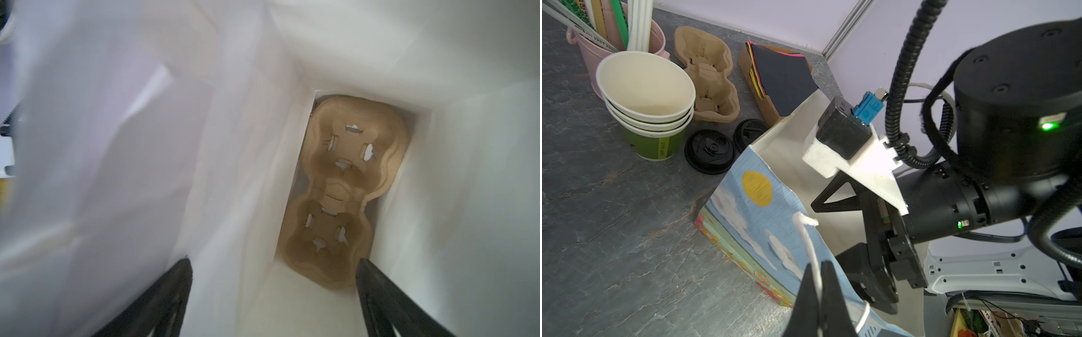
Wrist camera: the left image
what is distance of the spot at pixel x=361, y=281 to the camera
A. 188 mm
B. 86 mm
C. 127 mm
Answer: B
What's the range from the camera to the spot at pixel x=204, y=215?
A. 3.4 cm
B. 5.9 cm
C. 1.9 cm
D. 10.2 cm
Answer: D
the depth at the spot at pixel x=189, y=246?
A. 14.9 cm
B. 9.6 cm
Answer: B
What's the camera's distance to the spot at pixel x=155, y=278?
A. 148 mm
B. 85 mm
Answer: B
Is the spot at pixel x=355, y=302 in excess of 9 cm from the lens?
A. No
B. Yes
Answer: B
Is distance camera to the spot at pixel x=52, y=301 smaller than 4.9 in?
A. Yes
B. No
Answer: A
